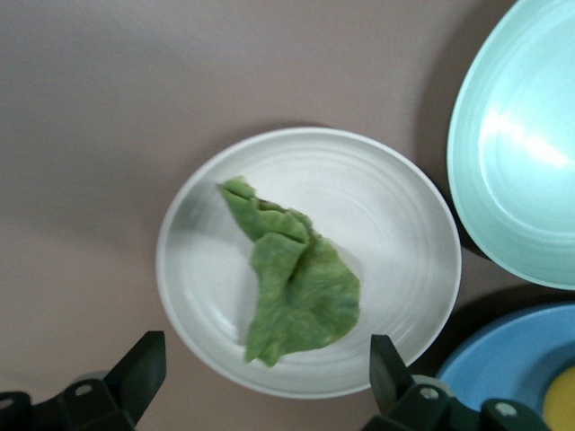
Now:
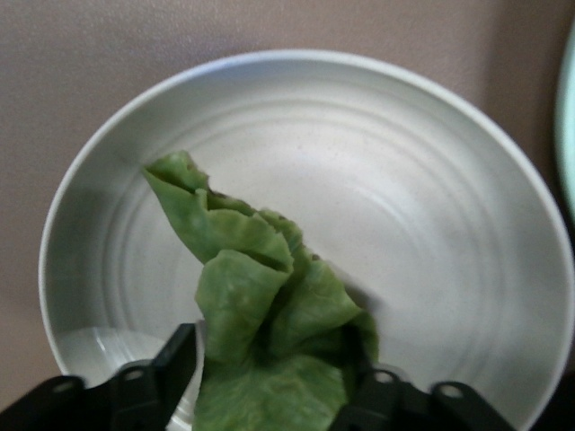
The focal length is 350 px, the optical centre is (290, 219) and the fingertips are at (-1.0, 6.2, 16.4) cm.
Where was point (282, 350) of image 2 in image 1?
[301, 292]
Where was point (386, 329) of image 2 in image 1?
[363, 278]
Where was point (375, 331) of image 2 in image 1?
[357, 280]
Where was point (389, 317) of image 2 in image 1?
[365, 271]
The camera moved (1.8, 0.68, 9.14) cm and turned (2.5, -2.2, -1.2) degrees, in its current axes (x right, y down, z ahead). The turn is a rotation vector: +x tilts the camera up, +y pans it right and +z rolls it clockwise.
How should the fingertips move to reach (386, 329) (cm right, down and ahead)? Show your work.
Same point in image 1: (363, 278)
Lens distortion: small
Corrected for the turn = (363, 278) rotated by (-2.5, 2.2, 1.2) degrees = (376, 296)
Shift in y = 296 - 329 = -33 px
Pixels from centre = 296 - 219 = 77 px
Depth = (focal length * move down - pixels from centre * move ahead) / shift = (350 * 0.68 - 77 * 9.14) / (-33) = (238 - 703.78) / (-33) = -465.78 / (-33) = 14.1 cm
Right of the camera = (x - centre x) * depth / focal length = (386 - 290) * 14.1 / 350 = 3.9 cm
Down from the camera = (y - centre y) * depth / focal length = (329 - 219) * 14.1 / 350 = 4.4 cm
From the fingertips = (right, down, depth) - fingertips = (3.9, 4.4, 14.1) - (-1.0, 6.2, 16.4) = (4.9, -1.8, -2.3) cm
Between the fingers? no
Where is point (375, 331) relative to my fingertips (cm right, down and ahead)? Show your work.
Same point in image 1: (357, 280)
Lens distortion: small
Corrected for the turn = (357, 280) rotated by (-2.5, 2.2, 1.2) degrees = (370, 298)
Shift in y = 298 - 331 = -33 px
Pixels from centre = 298 - 219 = 79 px
Depth = (focal length * move down - pixels from centre * move ahead) / shift = (350 * 0.68 - 79 * 9.14) / (-33) = (238 - 722.06) / (-33) = -484.06 / (-33) = 14.7 cm
Right of the camera = (x - centre x) * depth / focal length = (375 - 290) * 14.7 / 350 = 3.6 cm
Down from the camera = (y - centre y) * depth / focal length = (331 - 219) * 14.7 / 350 = 4.7 cm
From the fingertips = (right, down, depth) - fingertips = (3.6, 4.7, 14.7) - (-1.0, 6.2, 16.4) = (4.6, -1.5, -1.7) cm
Between the fingers? maybe
